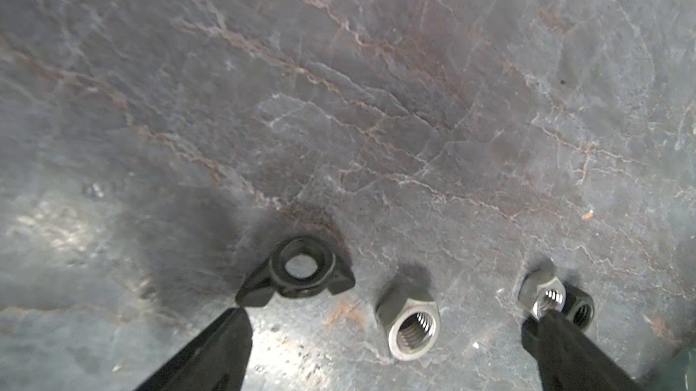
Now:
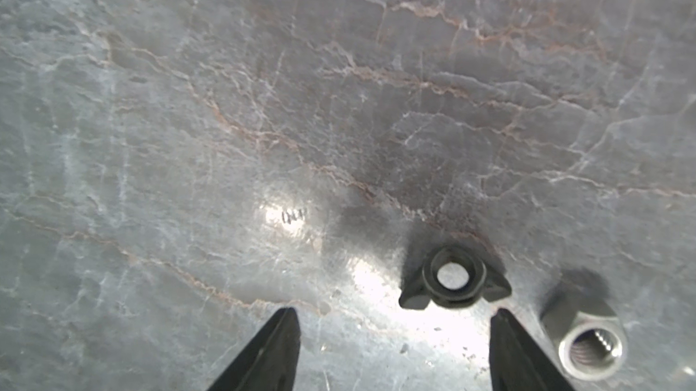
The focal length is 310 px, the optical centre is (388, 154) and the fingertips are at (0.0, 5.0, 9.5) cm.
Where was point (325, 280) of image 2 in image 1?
[136, 277]
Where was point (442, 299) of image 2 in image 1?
[288, 288]
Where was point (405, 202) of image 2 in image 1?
[260, 188]
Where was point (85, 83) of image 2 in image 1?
out of view
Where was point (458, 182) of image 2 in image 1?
[319, 174]
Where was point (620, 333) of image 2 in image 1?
[435, 316]
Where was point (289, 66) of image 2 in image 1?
[134, 2]
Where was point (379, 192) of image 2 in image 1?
[231, 173]
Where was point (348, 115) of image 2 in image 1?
[206, 80]
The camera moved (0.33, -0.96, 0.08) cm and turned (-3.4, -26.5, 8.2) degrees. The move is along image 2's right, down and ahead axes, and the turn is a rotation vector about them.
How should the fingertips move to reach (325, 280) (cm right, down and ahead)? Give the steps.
Same point in image 1: (136, 277)
Lens distortion: small
With the camera's turn undone = (136, 277) rotated by (3.4, 26.5, -8.2) degrees = (334, 253)
Disparity in y = 253 − 280 = -27 px
Pixels from centre = 253 − 154 = 99 px
Depth = (focal length × move down − pixels from centre × move ahead) ÷ disparity = (310 × (-0.96) − 99 × 0.08) ÷ (-27) = (-297.6 − 7.92) ÷ (-27) = -305.52 ÷ (-27) = 11.3 cm
Right of the camera ≈ -2.3 cm
Down from the camera ≈ 4.3 cm
From the fingertips = (right, down, depth) − fingertips = (-2.3, 4.3, 11.3) − (0.0, 5.0, 9.5) = (-2.3, -0.7, 1.8) cm
If I closed now, would that point be between the fingertips? no
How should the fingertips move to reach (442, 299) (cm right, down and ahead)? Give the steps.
Same point in image 1: (288, 288)
Lens distortion: small
With the camera's turn undone = (288, 288) rotated by (3.4, 26.5, -8.2) degrees = (453, 266)
Disparity in y = 266 − 299 = -33 px
Pixels from centre = 266 − 154 = 112 px
Depth = (focal length × move down − pixels from centre × move ahead) ÷ disparity = (310 × (-0.96) − 112 × 0.08) ÷ (-33) = (-297.6 − 8.96) ÷ (-33) = -306.56 ÷ (-33) = 9.3 cm
Right of the camera ≈ 1.6 cm
Down from the camera ≈ 4.1 cm
From the fingertips = (right, down, depth) − fingertips = (1.6, 4.1, 9.3) − (0.0, 5.0, 9.5) = (1.6, -0.9, -0.2) cm
If I closed now, would that point be between the fingertips? yes
